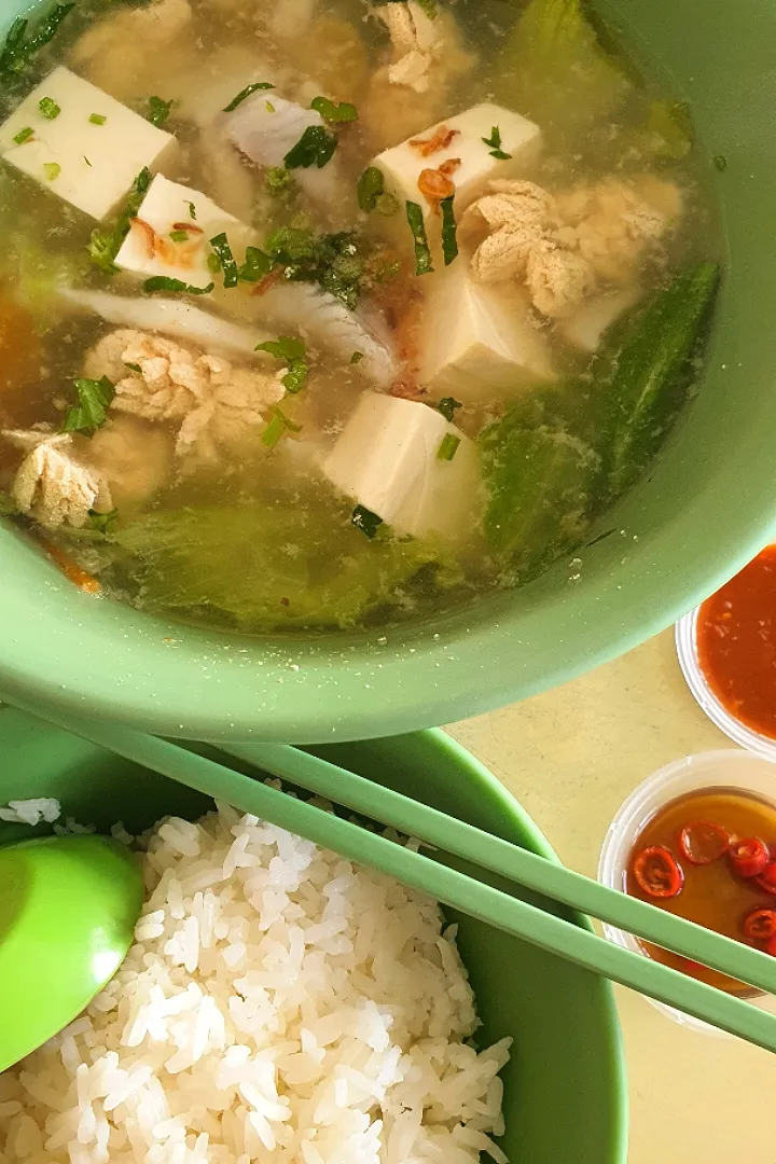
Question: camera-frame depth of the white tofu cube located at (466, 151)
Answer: The depth is 0.299 m.

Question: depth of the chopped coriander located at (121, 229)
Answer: The depth is 0.301 m.

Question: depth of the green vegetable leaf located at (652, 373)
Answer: The depth is 0.288 m.

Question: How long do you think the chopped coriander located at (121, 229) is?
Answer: Around 0.021 m, longest side.

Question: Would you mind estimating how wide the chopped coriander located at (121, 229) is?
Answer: Probably around 0.006 m.

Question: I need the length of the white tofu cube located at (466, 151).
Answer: Best guess, 0.031 m.

